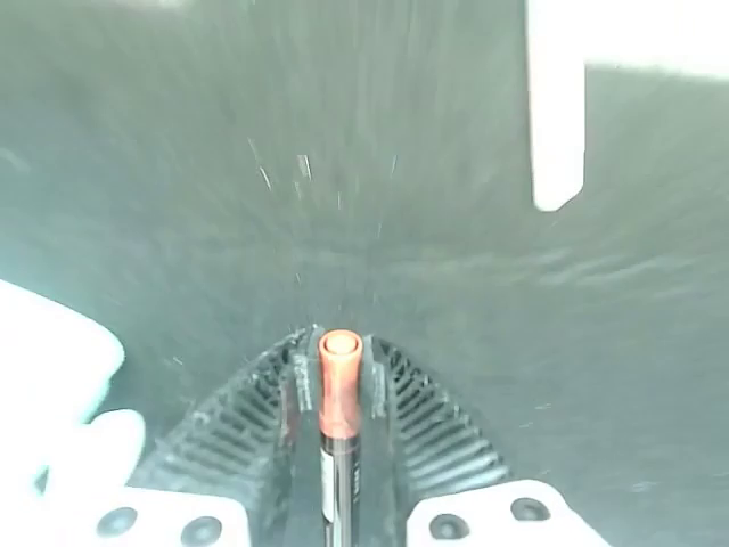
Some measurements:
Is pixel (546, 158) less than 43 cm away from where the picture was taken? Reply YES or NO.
YES.
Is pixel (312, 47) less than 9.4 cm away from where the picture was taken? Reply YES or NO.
NO.
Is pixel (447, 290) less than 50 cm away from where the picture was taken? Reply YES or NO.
YES.
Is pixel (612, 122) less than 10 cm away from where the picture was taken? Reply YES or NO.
NO.
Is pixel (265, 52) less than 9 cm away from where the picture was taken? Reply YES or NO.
NO.
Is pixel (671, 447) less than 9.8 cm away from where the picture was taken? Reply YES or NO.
NO.
